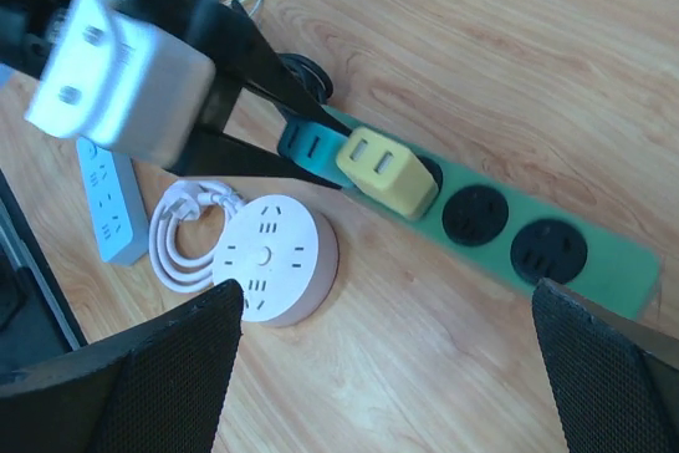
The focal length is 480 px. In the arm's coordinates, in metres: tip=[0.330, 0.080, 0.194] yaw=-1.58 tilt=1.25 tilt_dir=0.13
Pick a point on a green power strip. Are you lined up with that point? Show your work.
Green power strip: at (617, 276)
Spot straight below the gripper: (499, 353)
Gap right in the image ≈ 0.070 m
Gap up in the image ≈ 0.020 m
Image right, in the arm's axes = (cos(yaw), sin(yaw)) = (cos(-1.58), sin(-1.58)) = (-0.009, -1.000)
Image up, in the arm's axes = (-sin(yaw), cos(yaw)) = (1.000, -0.009)
Move = gap right × image right + gap up × image up = 0.070 × (-0.009, -1.000) + 0.020 × (1.000, -0.009) = (0.019, -0.070) m
New position = tip + move = (0.330, 0.080) + (0.019, -0.070) = (0.349, 0.010) m
Length of the move = √(0.019² + (-0.070)²) = 0.073 m
Lined up (within 0.02 m)? 0.073 ≥ 0.02, so no
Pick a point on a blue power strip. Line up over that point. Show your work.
Blue power strip: at (117, 210)
Spot straight below the gripper: (499, 353)
Gap right in the image ≈ -0.349 m
Gap up in the image ≈ 0.143 m
Image right, in the arm's axes = (cos(yaw), sin(yaw)) = (cos(-1.58), sin(-1.58)) = (-0.009, -1.000)
Image up, in the arm's axes = (-sin(yaw), cos(yaw)) = (1.000, -0.009)
Move = gap right × image right + gap up × image up = -0.349 × (-0.009, -1.000) + 0.143 × (1.000, -0.009) = (0.146, 0.348) m
New position = tip + move = (0.330, 0.080) + (0.146, 0.348) = (0.476, 0.428) m
Length of the move = √(0.146² + 0.348²) = 0.377 m
Lined up before moving (within 0.02 m)? 0.377 ≥ 0.02, so no
